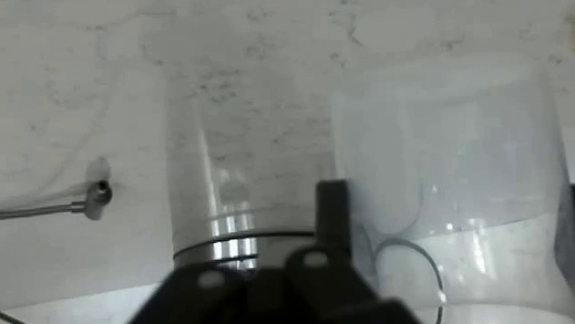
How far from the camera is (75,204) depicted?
37.7 cm

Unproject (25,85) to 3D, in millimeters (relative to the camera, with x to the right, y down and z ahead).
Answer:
(-91, -27, 240)

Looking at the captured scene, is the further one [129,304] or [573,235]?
[129,304]

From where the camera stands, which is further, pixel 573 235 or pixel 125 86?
pixel 125 86

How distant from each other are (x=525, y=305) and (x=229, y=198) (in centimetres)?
28.0

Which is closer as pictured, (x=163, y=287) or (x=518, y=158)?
(x=163, y=287)

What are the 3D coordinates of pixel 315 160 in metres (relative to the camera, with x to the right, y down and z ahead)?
(0.016, -0.001, 0.365)

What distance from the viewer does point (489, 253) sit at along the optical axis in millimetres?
154

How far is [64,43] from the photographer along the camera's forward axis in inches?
8.48

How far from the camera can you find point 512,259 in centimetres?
15.3

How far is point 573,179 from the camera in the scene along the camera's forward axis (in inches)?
19.13

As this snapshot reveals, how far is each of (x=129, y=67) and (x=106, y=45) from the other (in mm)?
18

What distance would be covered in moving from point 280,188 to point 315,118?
11.5 centimetres

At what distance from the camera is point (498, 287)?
0.153 m

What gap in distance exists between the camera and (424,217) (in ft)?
0.517

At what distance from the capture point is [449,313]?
0.508 ft

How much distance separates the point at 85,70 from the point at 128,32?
0.030 m

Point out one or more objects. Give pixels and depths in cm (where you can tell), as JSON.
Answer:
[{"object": "speckled countertop", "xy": [16, 47], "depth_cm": 21.6}, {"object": "clear cup", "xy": [455, 184]}]
